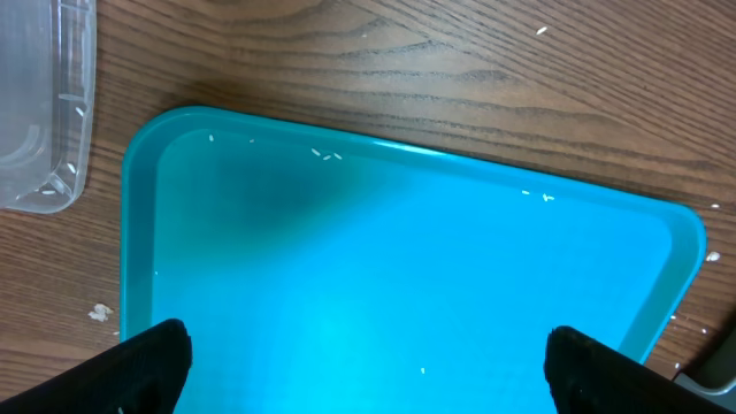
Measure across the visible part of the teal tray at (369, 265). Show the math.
True size: about 41.7 cm
Edges: (121, 259), (698, 266)
Apparent size = sqrt((698 - 121)^2 + (266 - 259)^2) = 577 px
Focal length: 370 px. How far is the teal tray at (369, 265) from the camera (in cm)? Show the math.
Distance = focal length * true size / apparent size = 370 * 41.7 / 577 = 26.7 cm
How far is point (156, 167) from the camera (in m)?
0.230
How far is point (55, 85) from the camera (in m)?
0.209
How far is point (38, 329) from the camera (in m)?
0.264
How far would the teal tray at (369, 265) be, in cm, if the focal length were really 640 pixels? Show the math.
Distance = focal length * true size / apparent size = 640 * 41.7 / 577 = 46.3 cm
